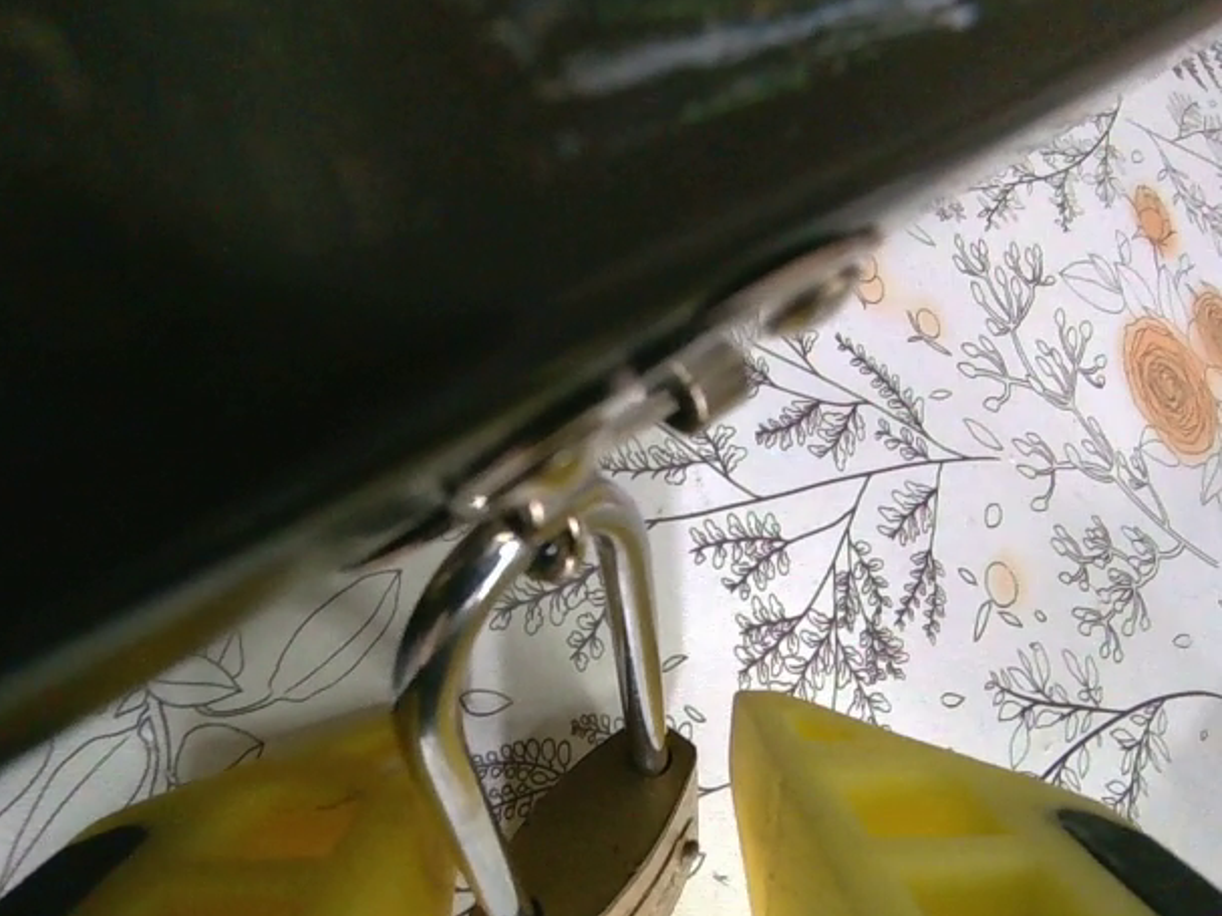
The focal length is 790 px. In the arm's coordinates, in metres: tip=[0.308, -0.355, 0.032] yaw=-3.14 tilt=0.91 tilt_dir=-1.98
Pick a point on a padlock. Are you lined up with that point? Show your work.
Padlock: pixel (608, 850)
Spot straight below the gripper: (554, 736)
Error right in the image ~ -0.002 m
Error up in the image ~ -0.011 m
Image right, in the arm's axes = (cos(yaw), sin(yaw)) = (cos(-3.14), sin(-3.14)) = (-1.000, -0.002)
Image up, in the arm's axes = (-sin(yaw), cos(yaw)) = (0.002, -1.000)
Move = error right * image right + error up * image up = -0.002 * (-1.000, -0.002) + (-0.011) * (0.002, -1.000) = (0.002, 0.011) m
Goal = tip + move = (0.308, -0.355) + (0.002, 0.011) = (0.310, -0.344) m
Length of the move = sqrt(0.002**2 + 0.011**2) = 0.011 m
Lined up (within 0.02 m)? 0.011 < 0.02, so yes
